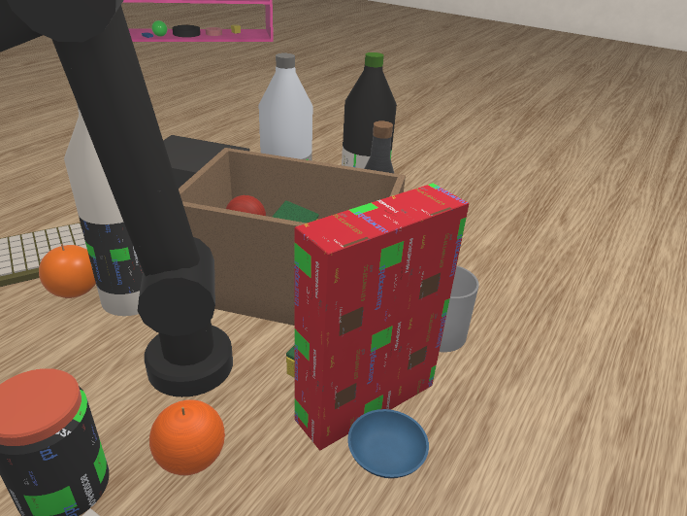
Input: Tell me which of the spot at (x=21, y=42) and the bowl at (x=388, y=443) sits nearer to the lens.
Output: the spot at (x=21, y=42)
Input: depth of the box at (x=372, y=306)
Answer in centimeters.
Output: 55.4 cm
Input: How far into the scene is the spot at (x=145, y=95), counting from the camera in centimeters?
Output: 51.6 cm
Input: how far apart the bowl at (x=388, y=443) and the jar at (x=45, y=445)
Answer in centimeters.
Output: 35.5 cm
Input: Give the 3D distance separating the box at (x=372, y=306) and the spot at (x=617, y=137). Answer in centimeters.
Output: 126.8 cm
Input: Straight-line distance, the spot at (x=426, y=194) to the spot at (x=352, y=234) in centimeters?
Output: 11.7 cm
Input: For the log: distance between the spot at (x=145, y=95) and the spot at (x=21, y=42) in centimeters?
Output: 10.9 cm
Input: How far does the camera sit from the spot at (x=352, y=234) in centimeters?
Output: 50.6 cm
